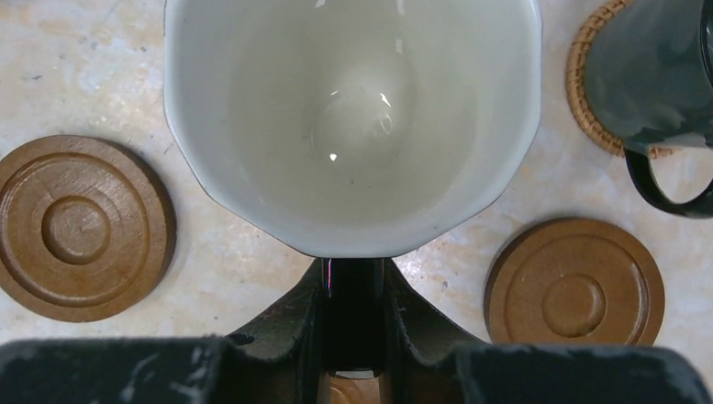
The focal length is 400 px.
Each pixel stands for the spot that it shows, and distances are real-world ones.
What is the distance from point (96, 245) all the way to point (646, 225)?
33.5cm

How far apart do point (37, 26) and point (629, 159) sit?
1.125ft

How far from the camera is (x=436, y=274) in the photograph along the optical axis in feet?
0.802

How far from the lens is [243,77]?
0.334ft

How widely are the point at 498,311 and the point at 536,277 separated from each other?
0.031 meters

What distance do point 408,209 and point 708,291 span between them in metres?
0.266

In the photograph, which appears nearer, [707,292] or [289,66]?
[289,66]

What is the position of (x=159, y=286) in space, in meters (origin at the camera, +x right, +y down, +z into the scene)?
(-0.121, 0.052, 0.245)

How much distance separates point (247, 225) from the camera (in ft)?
0.796

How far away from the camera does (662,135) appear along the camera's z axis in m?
0.187

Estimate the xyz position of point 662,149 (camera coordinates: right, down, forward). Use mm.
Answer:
(184, -32, 232)

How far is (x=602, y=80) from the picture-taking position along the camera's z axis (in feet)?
0.678

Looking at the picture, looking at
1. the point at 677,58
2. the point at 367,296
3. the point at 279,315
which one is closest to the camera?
the point at 279,315

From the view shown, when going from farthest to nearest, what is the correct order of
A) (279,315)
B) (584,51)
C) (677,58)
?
(584,51)
(677,58)
(279,315)

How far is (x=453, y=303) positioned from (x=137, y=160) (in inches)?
8.19

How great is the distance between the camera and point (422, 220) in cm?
9.5

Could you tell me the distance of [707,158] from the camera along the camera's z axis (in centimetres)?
23.9

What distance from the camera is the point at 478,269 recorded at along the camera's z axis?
24.4cm

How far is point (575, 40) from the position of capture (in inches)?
9.06

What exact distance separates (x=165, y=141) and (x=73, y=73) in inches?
2.57

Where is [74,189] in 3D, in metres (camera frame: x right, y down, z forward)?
(-0.162, -0.007, 0.231)

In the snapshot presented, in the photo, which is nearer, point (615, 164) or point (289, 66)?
point (289, 66)

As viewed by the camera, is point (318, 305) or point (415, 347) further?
point (318, 305)
